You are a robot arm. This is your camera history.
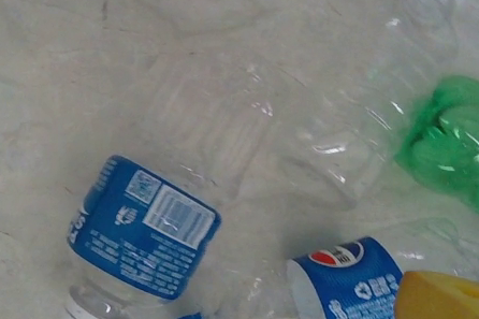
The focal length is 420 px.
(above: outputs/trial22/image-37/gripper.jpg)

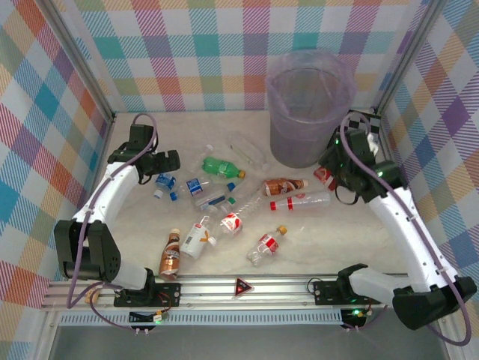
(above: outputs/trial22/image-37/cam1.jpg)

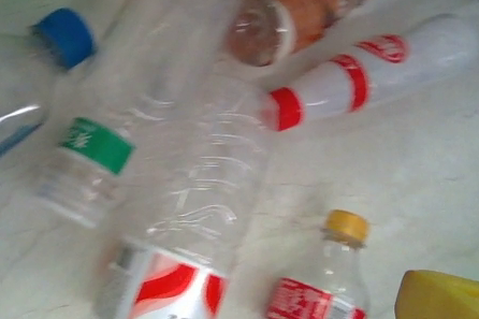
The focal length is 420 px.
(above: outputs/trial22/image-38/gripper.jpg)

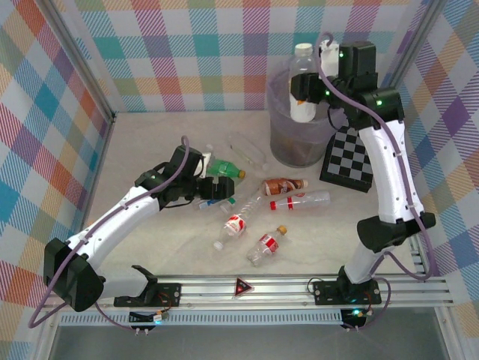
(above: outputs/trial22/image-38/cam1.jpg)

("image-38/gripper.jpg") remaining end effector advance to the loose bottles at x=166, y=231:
0.109 m
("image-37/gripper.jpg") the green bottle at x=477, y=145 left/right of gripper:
Right
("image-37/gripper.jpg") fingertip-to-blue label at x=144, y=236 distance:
0.085 m
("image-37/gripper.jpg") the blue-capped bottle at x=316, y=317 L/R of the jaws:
Right
